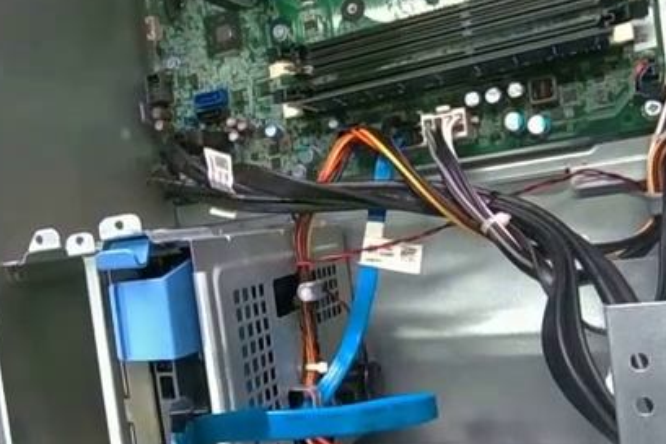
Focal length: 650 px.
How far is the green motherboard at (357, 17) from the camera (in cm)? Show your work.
Actual size ≈ 24.4 cm
Edges: (148, 17), (652, 17)
Apparent size = 652 - 148 = 504 px
Distance from the camera = focal length · actual size / apparent size = 650 · 24.4 / 504 = 31.5 cm
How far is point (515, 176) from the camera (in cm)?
28.9
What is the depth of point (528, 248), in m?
0.23
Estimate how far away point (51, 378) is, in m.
0.27
